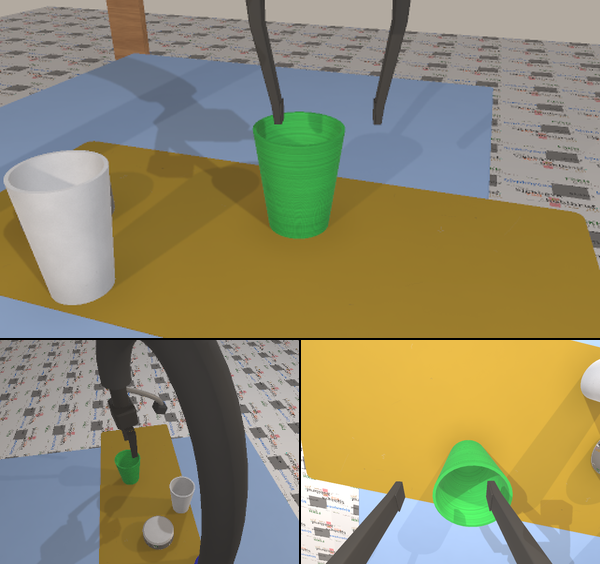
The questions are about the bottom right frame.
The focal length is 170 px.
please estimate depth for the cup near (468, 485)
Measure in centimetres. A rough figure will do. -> 24
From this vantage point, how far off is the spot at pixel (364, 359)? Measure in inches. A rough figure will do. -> 8
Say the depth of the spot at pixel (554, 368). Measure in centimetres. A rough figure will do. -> 20
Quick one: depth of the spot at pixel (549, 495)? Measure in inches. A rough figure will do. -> 11
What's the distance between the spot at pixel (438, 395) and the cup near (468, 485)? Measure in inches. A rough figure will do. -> 5
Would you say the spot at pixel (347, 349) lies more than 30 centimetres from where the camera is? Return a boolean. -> false
